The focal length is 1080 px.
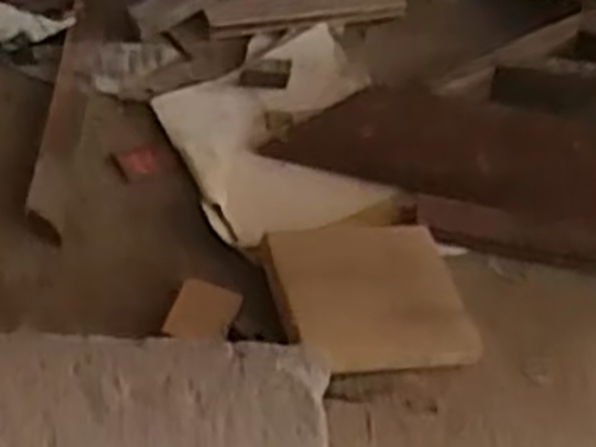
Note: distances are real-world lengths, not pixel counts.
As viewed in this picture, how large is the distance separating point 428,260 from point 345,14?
10.48 inches

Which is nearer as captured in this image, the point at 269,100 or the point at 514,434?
the point at 514,434

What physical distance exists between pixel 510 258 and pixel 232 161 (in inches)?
8.76

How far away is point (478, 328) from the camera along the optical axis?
794 mm

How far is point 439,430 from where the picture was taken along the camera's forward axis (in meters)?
0.742

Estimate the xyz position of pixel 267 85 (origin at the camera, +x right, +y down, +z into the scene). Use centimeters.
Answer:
(-2.6, -11.6, 91.1)

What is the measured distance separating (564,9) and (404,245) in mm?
286

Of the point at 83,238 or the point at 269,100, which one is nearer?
the point at 83,238

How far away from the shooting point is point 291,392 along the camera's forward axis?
659 mm

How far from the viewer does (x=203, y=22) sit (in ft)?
3.103

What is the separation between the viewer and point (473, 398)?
0.760 meters

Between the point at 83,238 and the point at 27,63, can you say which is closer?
the point at 83,238

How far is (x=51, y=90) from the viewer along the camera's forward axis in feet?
2.884

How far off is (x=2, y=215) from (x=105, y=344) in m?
0.173

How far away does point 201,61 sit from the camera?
0.925 metres

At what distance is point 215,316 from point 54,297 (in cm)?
11.2

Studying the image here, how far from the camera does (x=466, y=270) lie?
0.825 m

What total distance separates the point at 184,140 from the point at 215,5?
0.160 m

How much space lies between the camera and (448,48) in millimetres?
947

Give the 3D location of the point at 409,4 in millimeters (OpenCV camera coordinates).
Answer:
(96, -194, 987)

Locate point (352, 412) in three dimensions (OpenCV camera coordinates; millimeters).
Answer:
(35, 125, 729)
